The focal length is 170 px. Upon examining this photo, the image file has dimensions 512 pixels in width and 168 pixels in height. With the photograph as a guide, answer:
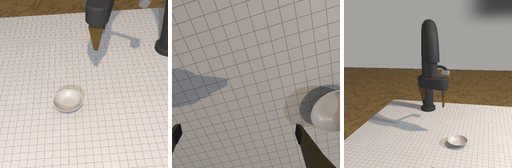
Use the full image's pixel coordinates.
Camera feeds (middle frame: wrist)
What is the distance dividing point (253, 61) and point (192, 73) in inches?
3.93

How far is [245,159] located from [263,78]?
0.192m

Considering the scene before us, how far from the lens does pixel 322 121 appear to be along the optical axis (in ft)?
1.032

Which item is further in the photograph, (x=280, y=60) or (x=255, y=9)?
(x=280, y=60)

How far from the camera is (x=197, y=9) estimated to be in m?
0.232

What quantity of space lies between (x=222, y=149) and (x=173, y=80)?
0.170 metres

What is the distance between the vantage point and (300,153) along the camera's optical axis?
1.188 feet

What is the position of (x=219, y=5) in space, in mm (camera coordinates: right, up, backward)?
(-50, 106, -231)

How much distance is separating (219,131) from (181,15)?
0.690 feet

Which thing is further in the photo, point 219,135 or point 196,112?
point 219,135

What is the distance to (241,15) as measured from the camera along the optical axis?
23.8 cm

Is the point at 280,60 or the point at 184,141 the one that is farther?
the point at 184,141

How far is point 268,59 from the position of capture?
0.268 metres

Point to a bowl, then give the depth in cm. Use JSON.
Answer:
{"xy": [337, 111], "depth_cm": 31.2}

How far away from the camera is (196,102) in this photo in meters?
0.298

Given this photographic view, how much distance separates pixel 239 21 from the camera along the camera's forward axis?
0.241 meters

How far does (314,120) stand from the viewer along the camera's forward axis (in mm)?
303

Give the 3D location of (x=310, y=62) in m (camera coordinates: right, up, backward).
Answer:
(0.085, 0.034, -0.273)
